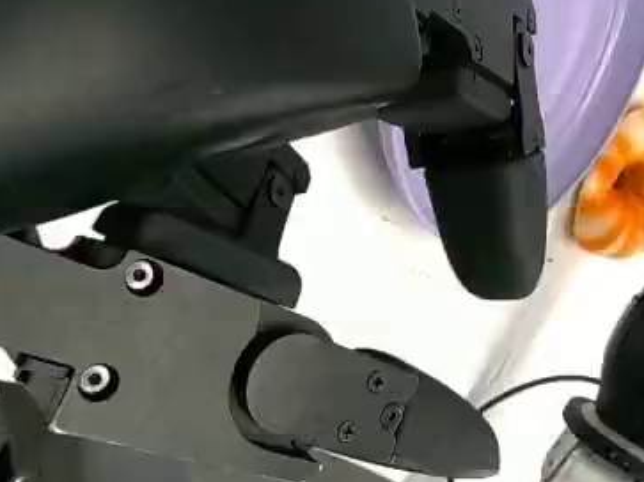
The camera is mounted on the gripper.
If you stretched a string from pixel (x=573, y=261) straight to pixel (x=591, y=178), how long would it be in metres?

0.093

depth from camera for pixel (x=616, y=18)
In metres, please.

0.342

Give me the range from the camera to pixel (x=573, y=261). In metres, please.

0.472

Please estimate how far pixel (x=605, y=227) lies from pixel (x=566, y=31). In metres, please.

0.130

